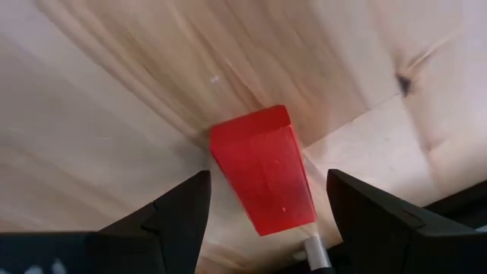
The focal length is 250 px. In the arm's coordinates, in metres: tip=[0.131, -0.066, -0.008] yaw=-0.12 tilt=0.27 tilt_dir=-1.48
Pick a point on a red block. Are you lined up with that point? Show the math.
Red block: pixel (263, 171)
Spot straight below the gripper: (271, 179)
Gap right in the image: about -0.005 m
Gap up in the image: about 0.014 m
Image right, in the arm's axes = (cos(yaw), sin(yaw)) = (cos(-0.12), sin(-0.12)) = (0.993, -0.120)
Image up, in the arm's axes = (-sin(yaw), cos(yaw)) = (0.120, 0.993)
Move = gap right * image right + gap up * image up = -0.005 * (0.993, -0.120) + 0.014 * (0.120, 0.993) = (-0.003, 0.015) m
Goal = tip + move = (0.131, -0.066) + (-0.003, 0.015) = (0.128, -0.051) m
Distance to move = sqrt((-0.003)^2 + 0.015^2) = 0.015 m
Lined up (within 0.02 m)? 0.015 < 0.02, so yes
